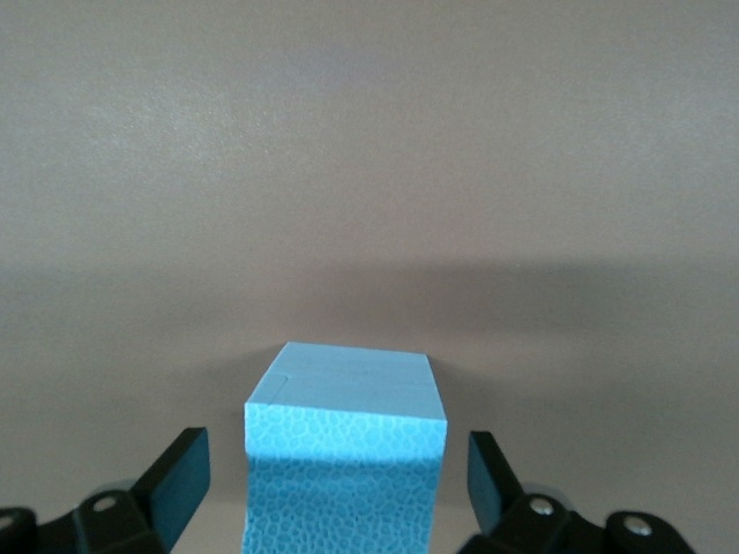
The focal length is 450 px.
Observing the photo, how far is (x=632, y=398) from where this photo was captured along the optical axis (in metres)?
0.19

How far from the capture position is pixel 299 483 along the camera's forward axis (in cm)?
13.3

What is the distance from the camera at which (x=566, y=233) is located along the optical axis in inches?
7.03

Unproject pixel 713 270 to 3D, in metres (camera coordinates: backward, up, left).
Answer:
(-0.180, 0.003, -0.139)

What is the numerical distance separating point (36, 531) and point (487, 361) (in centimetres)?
15.3

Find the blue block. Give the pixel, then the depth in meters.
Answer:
[348,451], 0.132 meters

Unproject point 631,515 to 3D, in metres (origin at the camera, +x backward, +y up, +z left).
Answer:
(-0.099, -0.053, -0.058)

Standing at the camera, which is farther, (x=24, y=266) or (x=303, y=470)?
(x=24, y=266)

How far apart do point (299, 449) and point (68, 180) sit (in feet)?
0.46

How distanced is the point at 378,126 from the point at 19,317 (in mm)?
168

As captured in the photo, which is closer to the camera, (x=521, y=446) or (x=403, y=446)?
(x=403, y=446)

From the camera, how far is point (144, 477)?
0.389 ft

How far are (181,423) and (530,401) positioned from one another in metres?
0.15

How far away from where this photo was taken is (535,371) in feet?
0.61

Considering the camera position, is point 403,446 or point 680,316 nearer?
point 403,446

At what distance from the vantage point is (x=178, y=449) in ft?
0.44

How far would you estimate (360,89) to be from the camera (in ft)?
0.56

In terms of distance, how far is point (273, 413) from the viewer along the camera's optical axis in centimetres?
13.0
